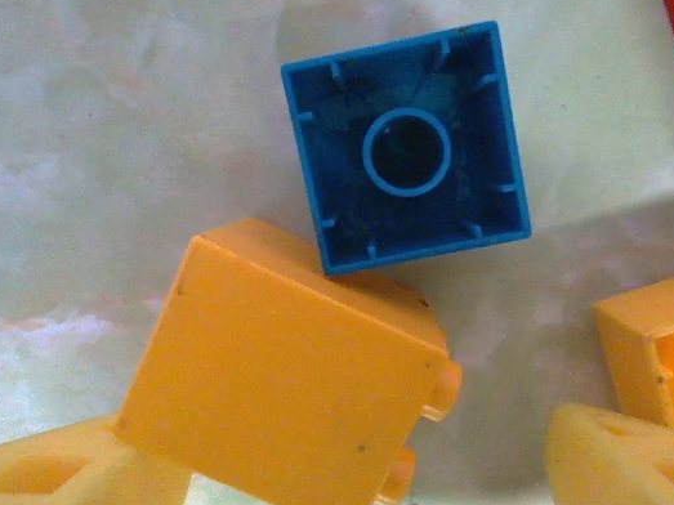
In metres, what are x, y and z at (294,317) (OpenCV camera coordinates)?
(-0.005, 0.008, 0.065)

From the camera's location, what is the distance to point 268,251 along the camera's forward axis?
0.245 feet

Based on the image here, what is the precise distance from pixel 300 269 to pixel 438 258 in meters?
0.036

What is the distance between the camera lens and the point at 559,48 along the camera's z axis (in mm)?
91

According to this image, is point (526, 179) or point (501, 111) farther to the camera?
point (526, 179)

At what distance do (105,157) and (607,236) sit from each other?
99 millimetres

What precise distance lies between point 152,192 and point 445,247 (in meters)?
0.059

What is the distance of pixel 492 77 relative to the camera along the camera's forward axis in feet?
0.235

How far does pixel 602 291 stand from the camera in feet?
0.317

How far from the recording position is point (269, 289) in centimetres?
6.5

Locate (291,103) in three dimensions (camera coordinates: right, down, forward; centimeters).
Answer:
(-0.7, -2.2, 7.5)

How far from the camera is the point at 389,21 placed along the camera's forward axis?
92mm

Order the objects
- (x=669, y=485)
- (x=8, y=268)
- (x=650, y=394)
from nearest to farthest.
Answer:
(x=669, y=485) < (x=650, y=394) < (x=8, y=268)

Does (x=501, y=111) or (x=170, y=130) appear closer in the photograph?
(x=501, y=111)

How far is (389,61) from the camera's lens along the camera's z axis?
7.7cm

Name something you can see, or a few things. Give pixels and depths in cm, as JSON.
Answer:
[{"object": "orange brick", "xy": [280, 374], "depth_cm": 6.6}, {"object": "blue brick", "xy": [405, 148], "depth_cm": 9.3}]

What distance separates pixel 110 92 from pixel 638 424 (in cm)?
11.0

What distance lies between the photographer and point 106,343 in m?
0.106
